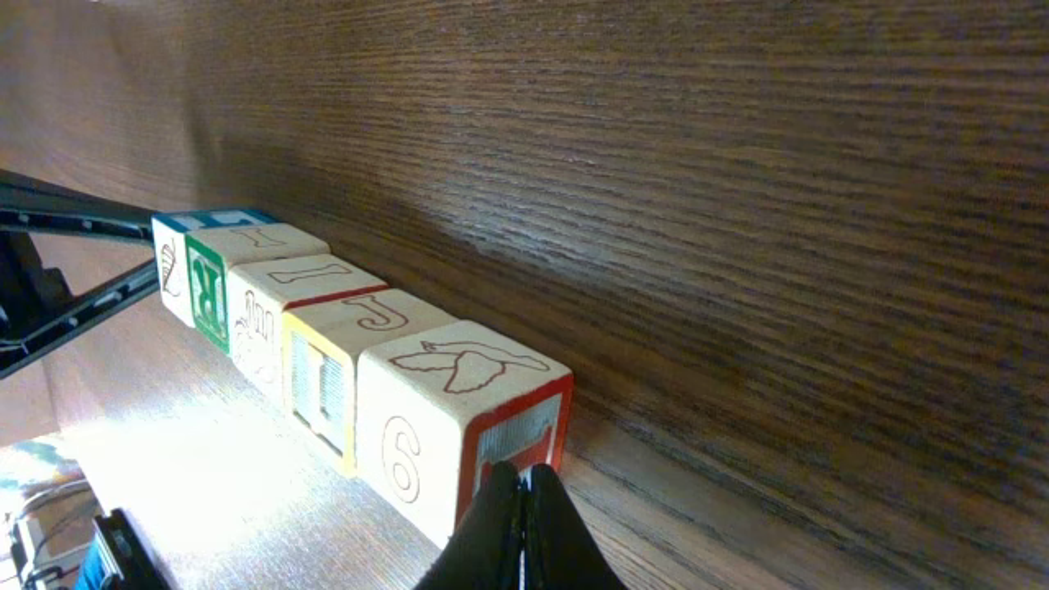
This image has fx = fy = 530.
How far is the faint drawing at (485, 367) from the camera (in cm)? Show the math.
Physical size ≈ 2.8 cm
Endpoints: (402, 367), (548, 367)
Size in pixels = 548 - 402 = 146 px
Distance = focal length × physical size / size in pixels = 530 × 2.8 / 146 = 10.2 cm
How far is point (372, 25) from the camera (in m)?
0.129
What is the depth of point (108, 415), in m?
0.461
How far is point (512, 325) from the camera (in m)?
0.115
